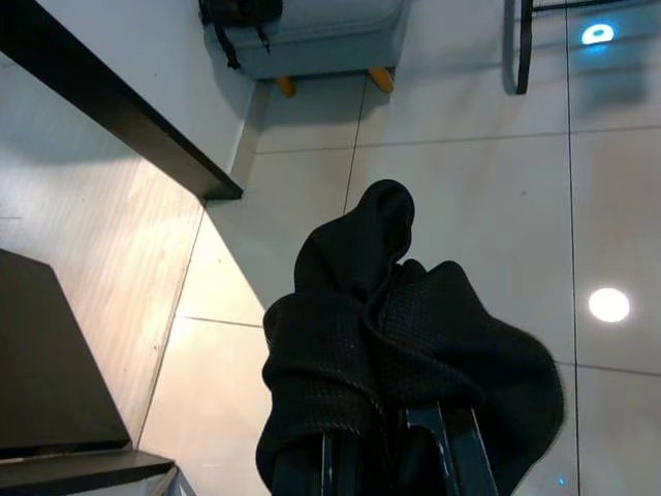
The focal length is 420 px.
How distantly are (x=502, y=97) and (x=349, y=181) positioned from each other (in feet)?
1.487

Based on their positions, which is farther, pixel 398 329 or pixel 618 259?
pixel 618 259

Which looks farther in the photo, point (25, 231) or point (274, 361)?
point (25, 231)

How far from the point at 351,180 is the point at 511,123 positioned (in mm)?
433

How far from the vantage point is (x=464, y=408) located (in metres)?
0.074

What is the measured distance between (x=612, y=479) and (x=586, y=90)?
0.865 m

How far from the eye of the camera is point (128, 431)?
110.8 centimetres

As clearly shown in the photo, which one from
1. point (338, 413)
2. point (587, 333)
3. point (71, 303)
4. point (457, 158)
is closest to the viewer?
point (338, 413)

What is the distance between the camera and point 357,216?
124 millimetres

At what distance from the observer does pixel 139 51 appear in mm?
909

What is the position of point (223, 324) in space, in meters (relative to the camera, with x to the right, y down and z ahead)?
(-0.297, 0.207, 1.129)

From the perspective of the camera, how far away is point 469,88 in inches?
44.74

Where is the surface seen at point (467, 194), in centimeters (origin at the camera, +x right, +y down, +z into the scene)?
(32.9, -13.0, 104.3)

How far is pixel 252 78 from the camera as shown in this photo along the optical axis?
1198 mm

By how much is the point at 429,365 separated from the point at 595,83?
4.020 ft

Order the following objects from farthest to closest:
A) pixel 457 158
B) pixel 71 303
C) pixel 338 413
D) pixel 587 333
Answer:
pixel 71 303 → pixel 457 158 → pixel 587 333 → pixel 338 413

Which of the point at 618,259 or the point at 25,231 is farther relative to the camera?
the point at 25,231

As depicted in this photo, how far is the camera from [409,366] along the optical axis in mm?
76

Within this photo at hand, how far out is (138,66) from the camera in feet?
2.990

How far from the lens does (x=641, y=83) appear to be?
100.3 centimetres

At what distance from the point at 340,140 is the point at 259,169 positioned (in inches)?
10.21

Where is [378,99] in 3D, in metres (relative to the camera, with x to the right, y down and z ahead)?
(0.127, -0.427, 1.217)

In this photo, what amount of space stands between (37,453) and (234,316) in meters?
0.492
